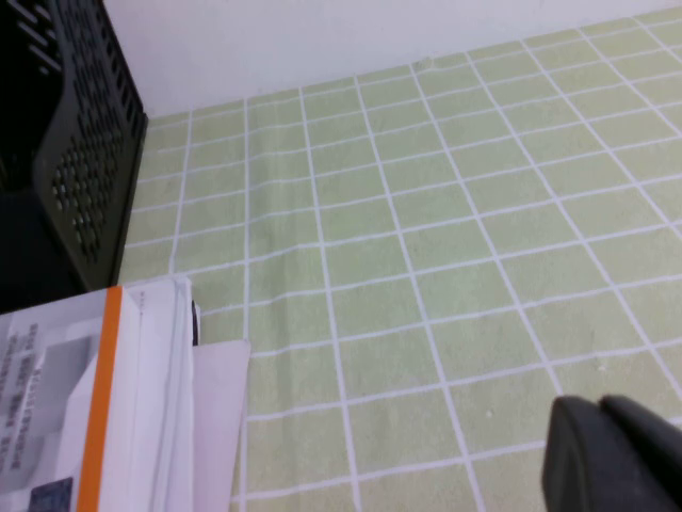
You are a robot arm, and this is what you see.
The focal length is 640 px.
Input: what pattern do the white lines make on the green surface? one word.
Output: grid
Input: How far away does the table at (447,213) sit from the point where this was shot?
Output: ~38.1cm
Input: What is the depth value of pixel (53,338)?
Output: ~29.0cm
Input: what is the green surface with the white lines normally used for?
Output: it's normally used as a flat surface to put things on.
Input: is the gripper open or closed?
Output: can't tell from this view
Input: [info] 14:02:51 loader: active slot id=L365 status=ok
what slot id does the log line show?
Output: the log line shows slot id L365.
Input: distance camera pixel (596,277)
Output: ~32.8cm
